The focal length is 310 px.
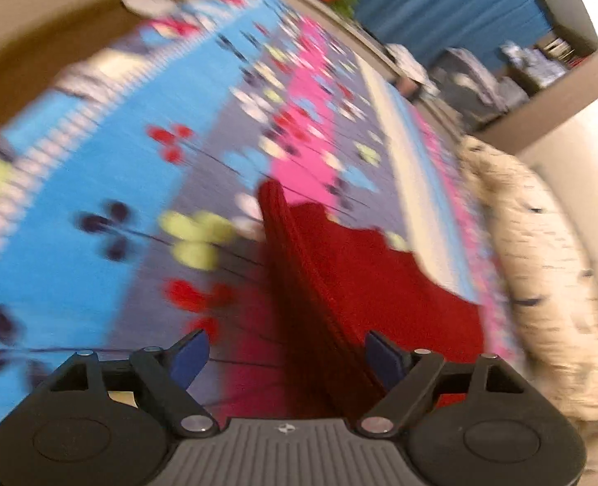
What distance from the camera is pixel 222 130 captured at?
372 millimetres

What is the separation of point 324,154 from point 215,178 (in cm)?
25.7

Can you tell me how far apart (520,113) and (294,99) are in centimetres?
231.8

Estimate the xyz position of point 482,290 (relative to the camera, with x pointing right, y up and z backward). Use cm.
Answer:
(58.6, -14.3, -84.0)

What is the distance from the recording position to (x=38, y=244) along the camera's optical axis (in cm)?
16.6

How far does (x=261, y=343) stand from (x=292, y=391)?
0.176ft

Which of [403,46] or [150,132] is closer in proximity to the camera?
[150,132]

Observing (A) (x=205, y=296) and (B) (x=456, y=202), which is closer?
(A) (x=205, y=296)

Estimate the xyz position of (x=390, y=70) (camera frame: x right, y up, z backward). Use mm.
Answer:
(643, 1212, -1838)

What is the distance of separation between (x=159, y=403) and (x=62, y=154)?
258 millimetres

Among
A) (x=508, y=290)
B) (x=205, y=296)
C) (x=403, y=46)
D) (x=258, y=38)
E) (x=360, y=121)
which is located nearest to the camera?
(x=205, y=296)

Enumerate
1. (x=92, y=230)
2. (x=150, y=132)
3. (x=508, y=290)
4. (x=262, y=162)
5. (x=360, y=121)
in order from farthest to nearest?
(x=508, y=290), (x=360, y=121), (x=262, y=162), (x=150, y=132), (x=92, y=230)

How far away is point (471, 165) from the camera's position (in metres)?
1.527

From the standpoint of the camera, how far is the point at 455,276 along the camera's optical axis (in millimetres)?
686

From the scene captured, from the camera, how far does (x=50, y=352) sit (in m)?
0.142

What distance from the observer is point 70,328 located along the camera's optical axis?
6.32 inches

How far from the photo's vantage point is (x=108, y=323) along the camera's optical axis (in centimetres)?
18.2

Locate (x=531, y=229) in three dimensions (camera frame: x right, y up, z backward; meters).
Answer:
(1.053, 0.077, -1.091)

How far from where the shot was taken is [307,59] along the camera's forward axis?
77.8 centimetres

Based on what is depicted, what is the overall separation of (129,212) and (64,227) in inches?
2.39

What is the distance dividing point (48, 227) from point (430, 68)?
2886 mm

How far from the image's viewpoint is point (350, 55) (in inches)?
48.16

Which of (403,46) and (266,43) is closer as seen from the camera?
(266,43)
